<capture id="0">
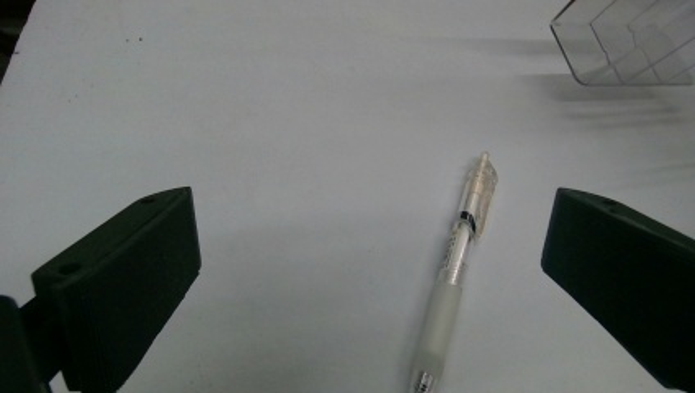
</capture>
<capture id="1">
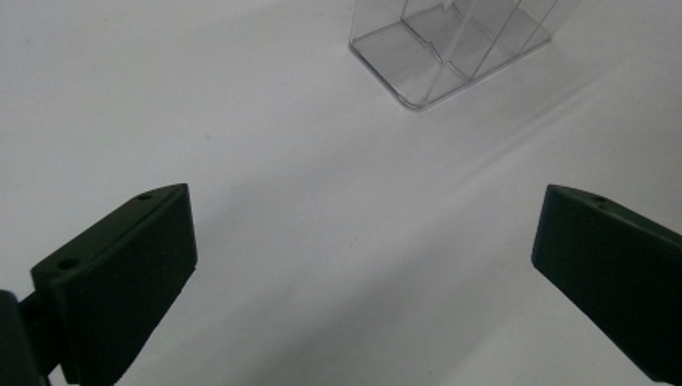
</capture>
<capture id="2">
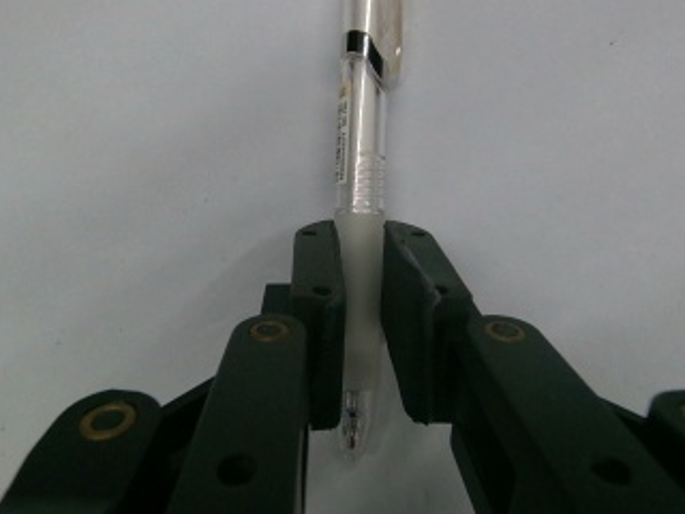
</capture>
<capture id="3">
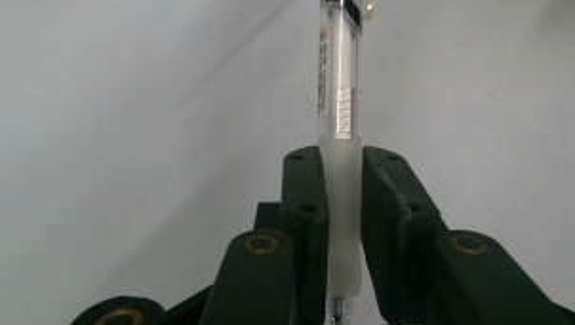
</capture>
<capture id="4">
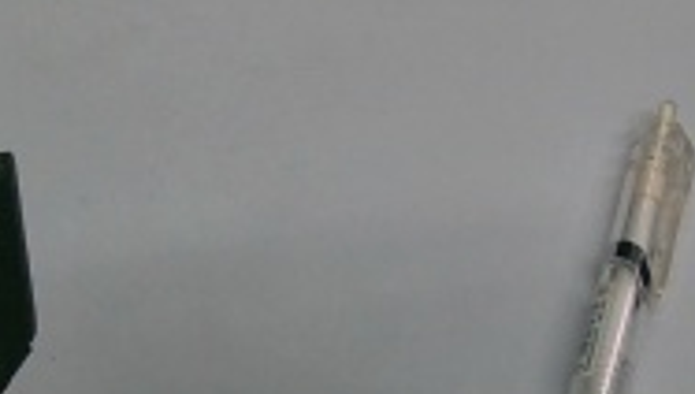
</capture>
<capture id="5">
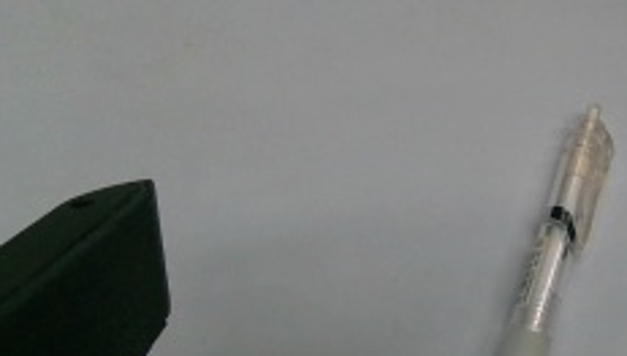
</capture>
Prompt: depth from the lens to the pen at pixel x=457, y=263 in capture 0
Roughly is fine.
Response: That's 167 millimeters.

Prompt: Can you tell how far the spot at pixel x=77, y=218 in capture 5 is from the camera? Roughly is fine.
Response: That's 82 millimeters.

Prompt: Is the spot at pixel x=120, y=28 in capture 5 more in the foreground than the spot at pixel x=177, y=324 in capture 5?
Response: no

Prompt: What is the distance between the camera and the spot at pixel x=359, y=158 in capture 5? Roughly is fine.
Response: Looks like 188 millimeters.

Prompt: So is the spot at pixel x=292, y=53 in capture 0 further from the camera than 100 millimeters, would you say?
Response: yes

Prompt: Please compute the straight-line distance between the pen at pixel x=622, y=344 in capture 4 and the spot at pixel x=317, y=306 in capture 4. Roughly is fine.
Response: Roughly 65 millimeters in a straight line.

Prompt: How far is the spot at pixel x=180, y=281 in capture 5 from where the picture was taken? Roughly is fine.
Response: About 161 millimeters from the camera.

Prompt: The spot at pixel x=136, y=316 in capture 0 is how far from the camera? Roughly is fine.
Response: 65 millimeters from the camera.

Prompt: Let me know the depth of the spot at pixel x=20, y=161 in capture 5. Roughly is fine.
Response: The depth is 180 millimeters.

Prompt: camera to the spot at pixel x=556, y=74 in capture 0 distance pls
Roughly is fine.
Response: Maybe 301 millimeters.

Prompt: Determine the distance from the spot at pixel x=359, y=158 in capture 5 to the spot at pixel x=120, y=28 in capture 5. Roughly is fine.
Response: Approximately 95 millimeters.

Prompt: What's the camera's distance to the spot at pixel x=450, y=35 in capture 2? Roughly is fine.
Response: Roughly 118 millimeters.

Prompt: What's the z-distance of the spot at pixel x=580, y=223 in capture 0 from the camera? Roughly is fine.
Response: It's roughly 85 millimeters from the lens.

